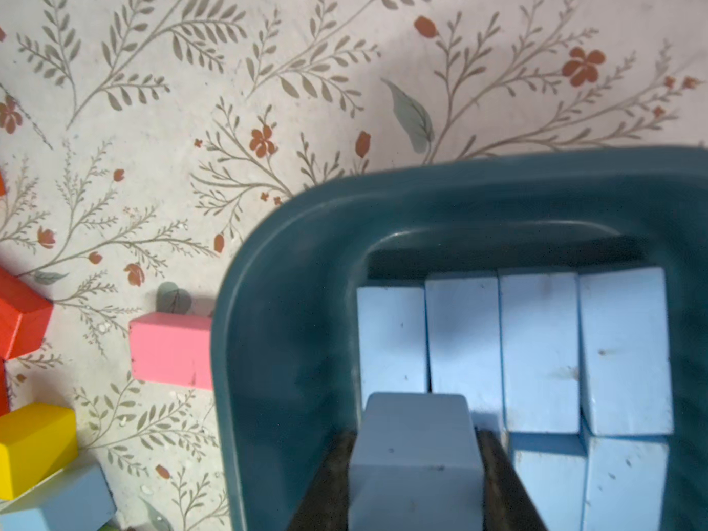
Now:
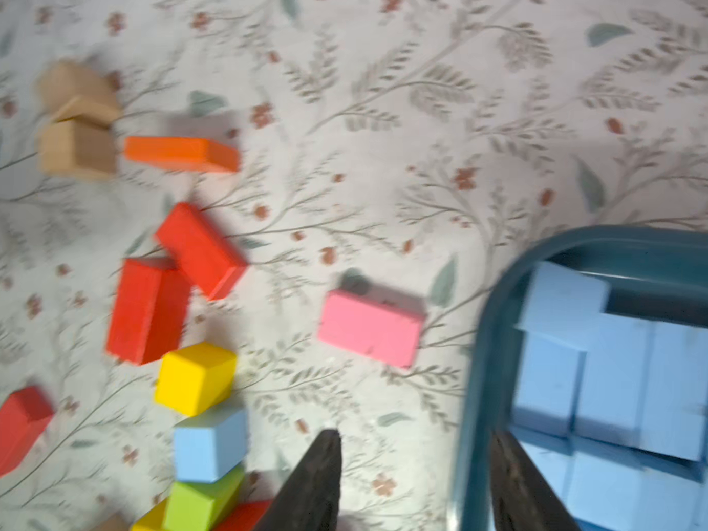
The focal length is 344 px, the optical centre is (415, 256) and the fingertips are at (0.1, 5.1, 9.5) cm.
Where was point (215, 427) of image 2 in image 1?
[41, 506]
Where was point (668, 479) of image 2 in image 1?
[547, 459]
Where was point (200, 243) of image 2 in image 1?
out of view
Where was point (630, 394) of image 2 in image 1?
[489, 370]
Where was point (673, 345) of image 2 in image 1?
[528, 300]
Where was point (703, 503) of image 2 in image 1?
[590, 477]
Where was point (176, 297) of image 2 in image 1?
out of view
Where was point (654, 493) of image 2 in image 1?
[534, 478]
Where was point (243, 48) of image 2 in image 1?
out of view
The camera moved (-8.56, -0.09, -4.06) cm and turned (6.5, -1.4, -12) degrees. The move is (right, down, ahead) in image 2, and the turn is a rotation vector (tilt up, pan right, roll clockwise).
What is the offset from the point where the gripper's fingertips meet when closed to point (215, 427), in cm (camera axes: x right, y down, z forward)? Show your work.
Same point in image 1: (41, 506)
Lens distortion: small
With the camera's turn undone = (41, 506) rotated by (-6.5, 1.4, 12) degrees = (-19, 472)
Shift in x = -19 - 215 = -234 px
Pixels from centre = -19 - 415 = -434 px
Depth = (focal length × move right - pixels from centre × move ahead) / shift = (344 × (-8.56) - (-434) × (-4.06)) / (-234) = (-2944.64 - 1762.04) / (-234) = -4706.68 / (-234) = 20.1 cm
Right of the camera ≈ -11.8 cm
Down from the camera ≈ 9.4 cm
Offset = (right, down, depth) - fingertips = (-11.8, 9.4, 20.1) - (0.1, 5.1, 9.5) = (-11.9, 4.3, 10.6) cm
Between the fingers? no
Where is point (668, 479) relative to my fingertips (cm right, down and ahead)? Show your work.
Same point in image 1: (547, 459)
Lens distortion: small
With the camera's turn undone = (547, 459) rotated by (-6.5, 1.4, 12) degrees = (514, 545)
Shift in x = 514 - 668 = -154 px
Pixels from centre = 514 - 415 = 99 px
Depth = (focal length × move right - pixels from centre × move ahead) / shift = (344 × (-8.56) - 99 × (-4.06)) / (-154) = (-2944.64 - (-401.94)) / (-154) = -2542.7 / (-154) = 16.5 cm
Right of the camera ≈ 12.2 cm
Down from the camera ≈ 10.0 cm
Offset = (right, down, depth) - fingertips = (12.2, 10.0, 16.5) - (0.1, 5.1, 9.5) = (12.1, 4.9, 7.0) cm
Between the fingers? no
